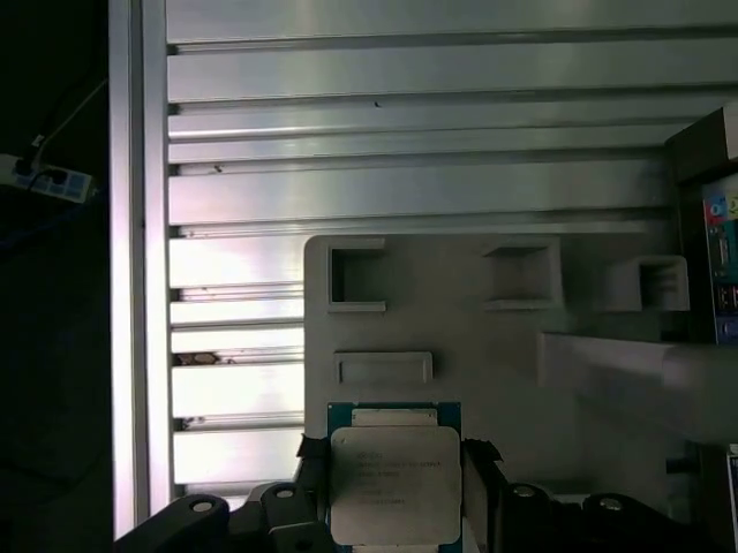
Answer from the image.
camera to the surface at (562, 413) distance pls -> 27.4 centimeters.
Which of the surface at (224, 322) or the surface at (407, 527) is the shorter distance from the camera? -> The surface at (407, 527).
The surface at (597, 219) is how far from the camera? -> 28.9 centimeters.
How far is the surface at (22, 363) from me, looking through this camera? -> 107.2 centimeters.
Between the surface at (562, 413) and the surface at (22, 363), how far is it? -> 123.5 centimeters.
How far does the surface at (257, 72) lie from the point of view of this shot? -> 29.2 centimeters.
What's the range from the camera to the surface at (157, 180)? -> 28.7 centimeters.
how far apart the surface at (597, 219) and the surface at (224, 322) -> 24.4 centimeters.
